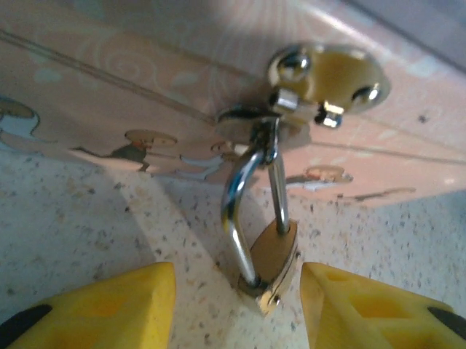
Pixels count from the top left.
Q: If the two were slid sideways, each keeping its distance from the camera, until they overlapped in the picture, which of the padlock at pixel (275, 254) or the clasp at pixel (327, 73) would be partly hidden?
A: The padlock
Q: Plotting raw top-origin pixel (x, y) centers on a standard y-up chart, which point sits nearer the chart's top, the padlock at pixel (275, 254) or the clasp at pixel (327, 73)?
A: The padlock
